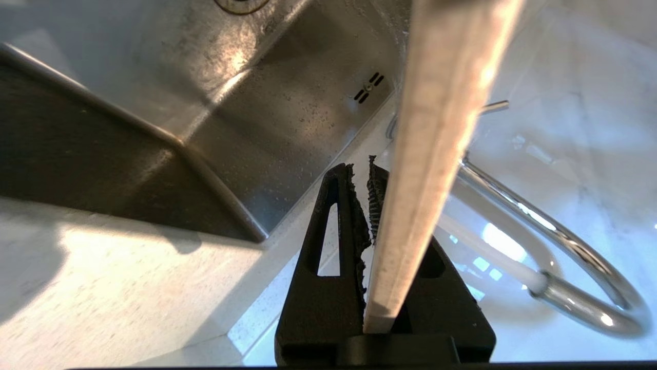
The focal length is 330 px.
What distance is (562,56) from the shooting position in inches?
19.53

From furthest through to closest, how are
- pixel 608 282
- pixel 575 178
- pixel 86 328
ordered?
pixel 575 178
pixel 608 282
pixel 86 328

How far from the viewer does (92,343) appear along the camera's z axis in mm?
260

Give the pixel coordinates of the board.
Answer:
(436, 128)

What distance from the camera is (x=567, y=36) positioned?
502mm

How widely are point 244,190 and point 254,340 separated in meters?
0.23

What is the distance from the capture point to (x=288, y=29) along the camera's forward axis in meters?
0.49

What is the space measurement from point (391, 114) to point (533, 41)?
10.79 inches

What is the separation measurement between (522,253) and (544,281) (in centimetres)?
21.6

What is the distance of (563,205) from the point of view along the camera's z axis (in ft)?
1.47

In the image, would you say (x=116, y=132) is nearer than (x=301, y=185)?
Yes

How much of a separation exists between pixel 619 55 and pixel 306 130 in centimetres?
47.2

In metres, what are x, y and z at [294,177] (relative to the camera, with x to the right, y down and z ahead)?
(-0.048, -0.012, 0.444)

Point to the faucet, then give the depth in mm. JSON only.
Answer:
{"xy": [564, 241], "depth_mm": 372}

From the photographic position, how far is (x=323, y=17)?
484 mm

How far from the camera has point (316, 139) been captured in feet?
1.48

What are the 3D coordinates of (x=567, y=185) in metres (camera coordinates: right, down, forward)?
(0.328, -0.001, 0.453)

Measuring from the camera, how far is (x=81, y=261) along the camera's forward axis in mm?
201
